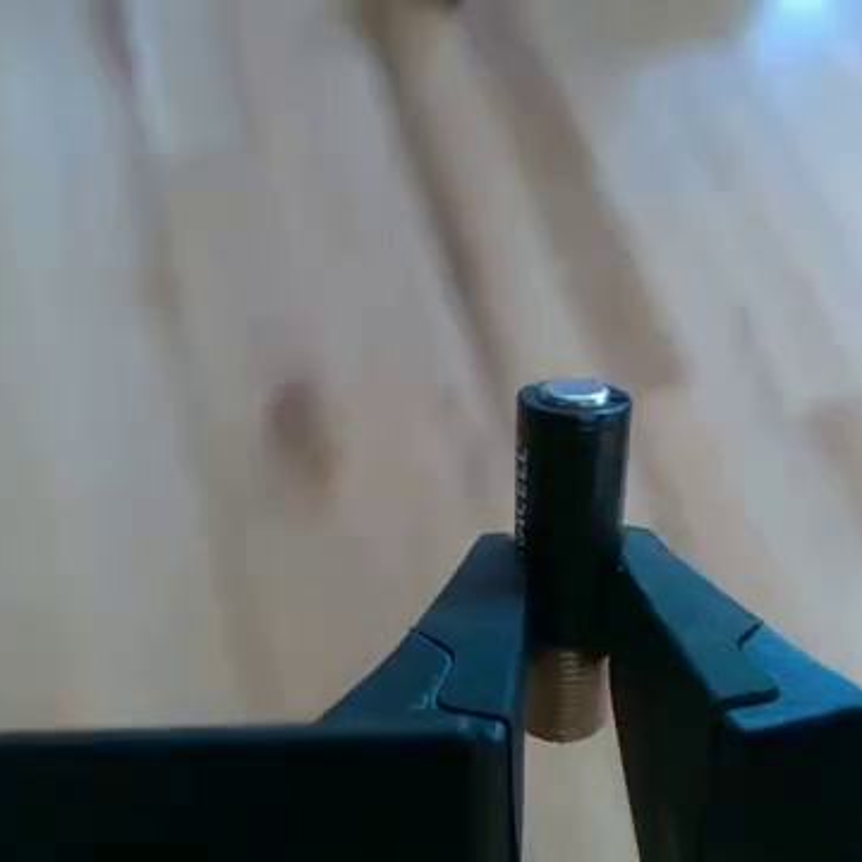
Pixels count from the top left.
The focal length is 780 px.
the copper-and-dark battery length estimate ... 46 millimetres.
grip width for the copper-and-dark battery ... 12 millimetres.
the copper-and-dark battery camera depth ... 90 millimetres.
